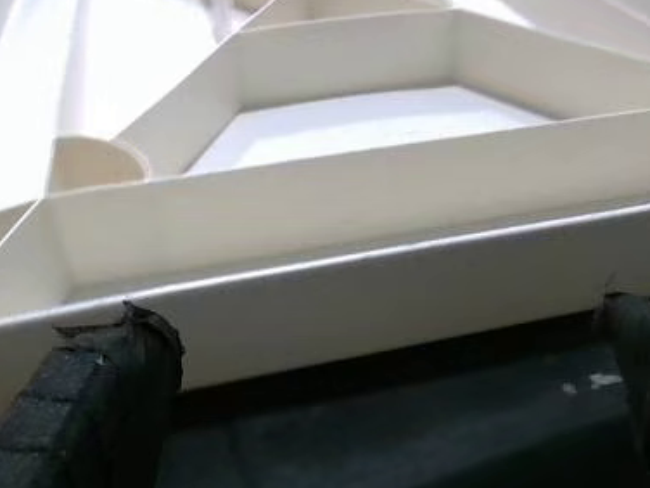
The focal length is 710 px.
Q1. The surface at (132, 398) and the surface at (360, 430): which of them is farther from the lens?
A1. the surface at (360, 430)

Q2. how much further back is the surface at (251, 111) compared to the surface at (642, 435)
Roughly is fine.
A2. 21 cm

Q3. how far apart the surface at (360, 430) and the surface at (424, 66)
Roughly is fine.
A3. 19 cm

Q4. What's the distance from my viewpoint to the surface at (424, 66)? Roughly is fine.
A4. 31 cm

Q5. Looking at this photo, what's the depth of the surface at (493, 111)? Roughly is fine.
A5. 30 cm

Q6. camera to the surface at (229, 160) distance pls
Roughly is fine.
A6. 27 cm

